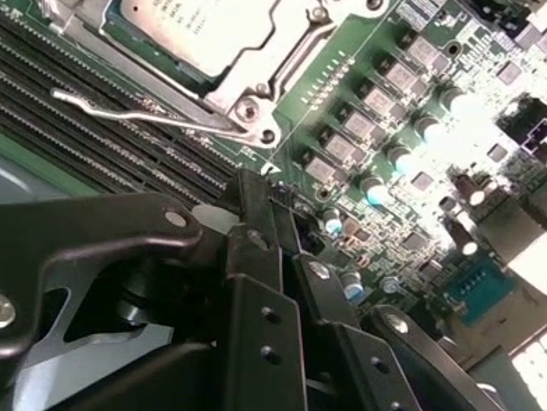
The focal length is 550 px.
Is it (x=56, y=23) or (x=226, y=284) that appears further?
(x=56, y=23)

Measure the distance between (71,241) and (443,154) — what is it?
15.8 centimetres

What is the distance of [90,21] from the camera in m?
0.172

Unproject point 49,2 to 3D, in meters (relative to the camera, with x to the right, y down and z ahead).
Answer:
(-0.072, -0.065, 0.173)

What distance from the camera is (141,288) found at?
0.107m

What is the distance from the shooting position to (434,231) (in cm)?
22.7

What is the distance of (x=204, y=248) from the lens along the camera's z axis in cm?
11.8

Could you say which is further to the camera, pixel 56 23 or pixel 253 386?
pixel 56 23

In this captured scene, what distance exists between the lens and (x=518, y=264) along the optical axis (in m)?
0.202

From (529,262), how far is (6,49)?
0.636 feet

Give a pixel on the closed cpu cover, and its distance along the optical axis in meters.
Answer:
(323, 7), 0.181 meters

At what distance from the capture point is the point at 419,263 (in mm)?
234

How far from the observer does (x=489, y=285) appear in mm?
232

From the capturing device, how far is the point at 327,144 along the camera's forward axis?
0.199 meters

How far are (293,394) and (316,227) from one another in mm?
140

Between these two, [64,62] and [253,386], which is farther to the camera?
[64,62]

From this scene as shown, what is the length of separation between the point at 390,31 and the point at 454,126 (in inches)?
1.68

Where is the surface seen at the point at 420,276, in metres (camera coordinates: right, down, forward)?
(0.061, 0.030, 0.237)
